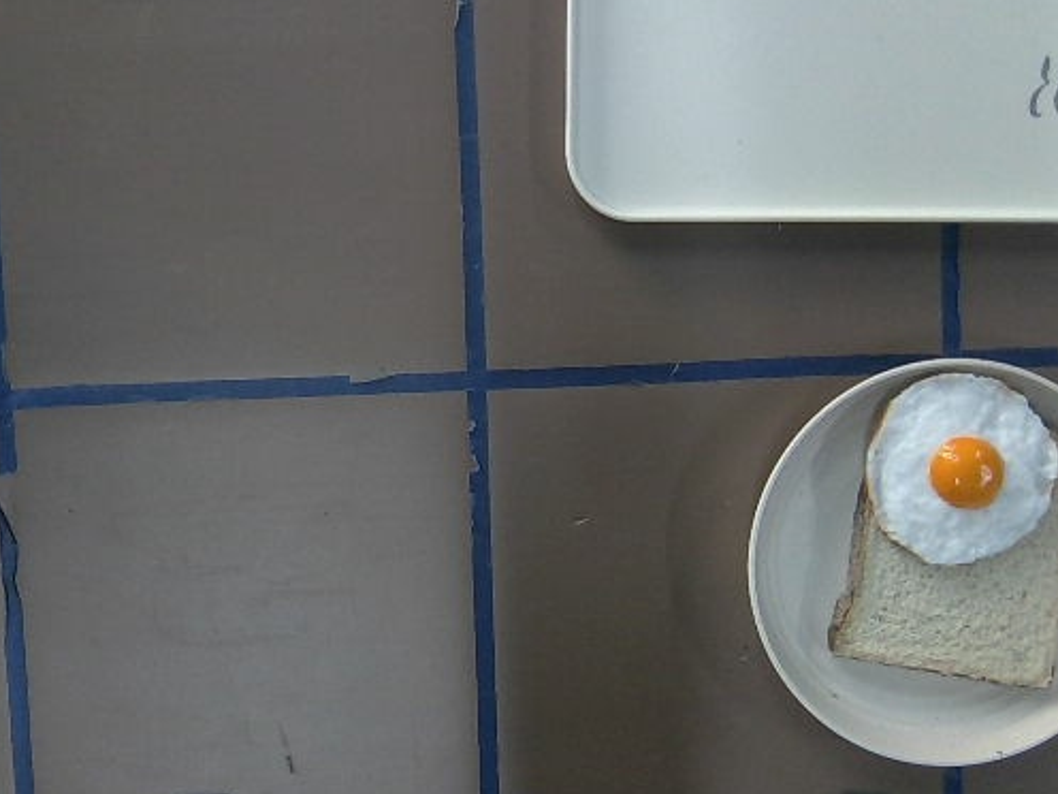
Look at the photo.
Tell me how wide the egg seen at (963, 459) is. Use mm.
I'd estimate 90 mm.
